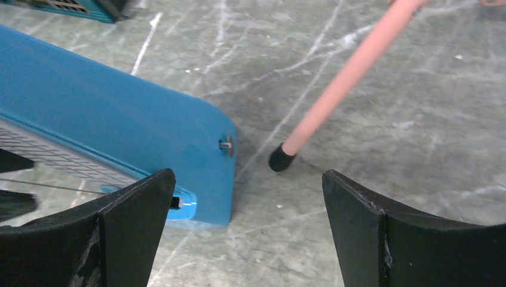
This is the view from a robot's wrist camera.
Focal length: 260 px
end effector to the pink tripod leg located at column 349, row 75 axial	5.3 centimetres.
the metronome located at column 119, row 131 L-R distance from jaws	Left 6.6 centimetres.
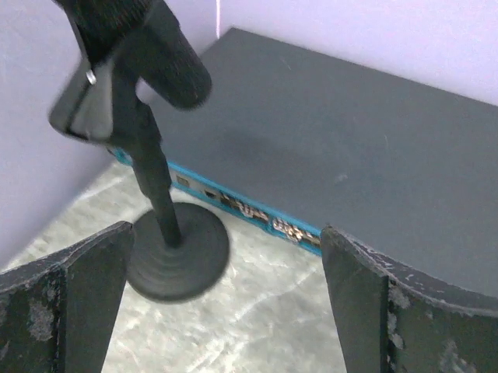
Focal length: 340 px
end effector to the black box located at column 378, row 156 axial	18.5 centimetres.
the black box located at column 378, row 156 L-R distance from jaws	Right 15.9 centimetres.
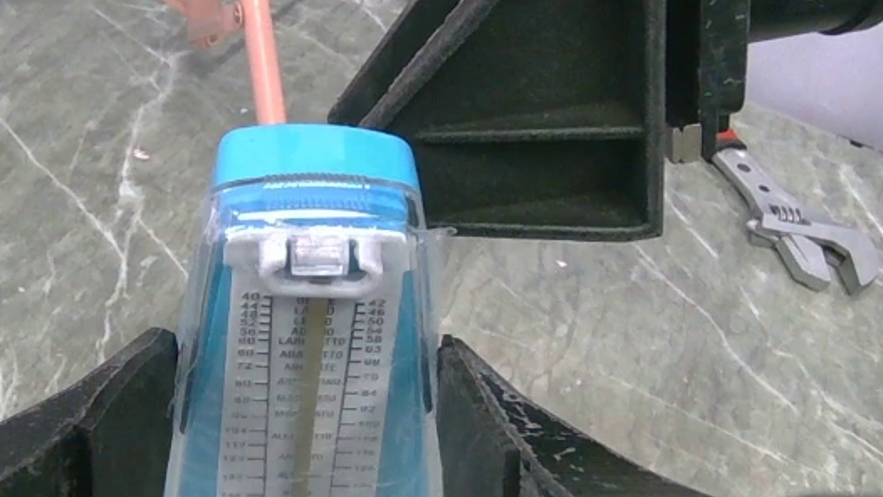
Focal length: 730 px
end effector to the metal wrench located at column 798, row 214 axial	22.3 centimetres.
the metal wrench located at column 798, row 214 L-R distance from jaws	Right 28.4 centimetres.
